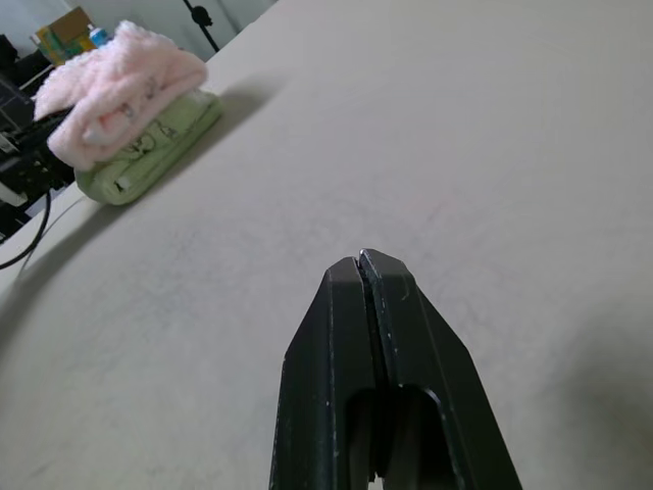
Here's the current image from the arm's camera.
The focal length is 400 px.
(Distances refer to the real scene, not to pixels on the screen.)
Prompt: Pixel (220, 327) and pixel (201, 285): distance?
Response: Approx. 4.5 centimeters

Prompt: How far is pixel (427, 232) from where the picture was taken?
Response: Approx. 19.0 centimeters

Prompt: How far off is pixel (81, 340) from whoever took this picture?
Response: Approx. 27.7 centimeters

Prompt: Between pixel (182, 332) and pixel (129, 221), which is nearer the lens?
Response: Pixel (182, 332)

Prompt: what's the gap in depth from pixel (201, 285) to pixel (309, 110)
Response: Approx. 10.1 centimeters

Prompt: How far off is pixel (220, 327) from whoever took this picture?
Response: Approx. 21.5 centimeters

